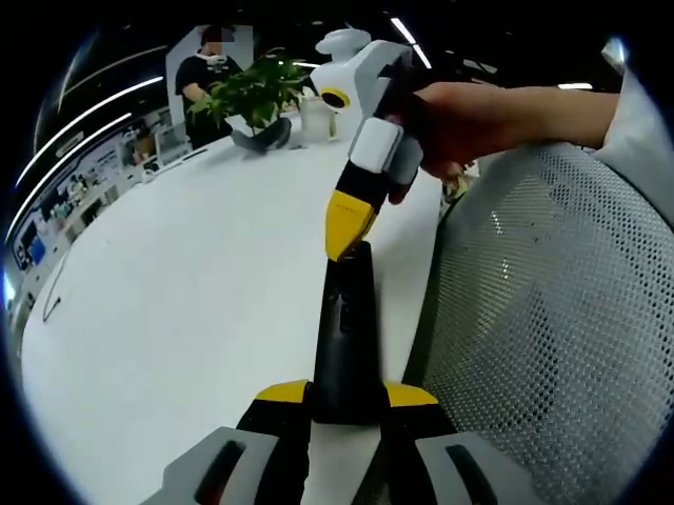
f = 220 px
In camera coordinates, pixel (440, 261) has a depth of 21.2 cm.
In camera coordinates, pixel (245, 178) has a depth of 38.4 cm.
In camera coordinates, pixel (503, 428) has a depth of 7.4 cm.
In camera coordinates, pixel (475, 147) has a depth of 13.6 cm.
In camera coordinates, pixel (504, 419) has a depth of 7.7 cm.
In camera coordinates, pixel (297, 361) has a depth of 13.9 cm.
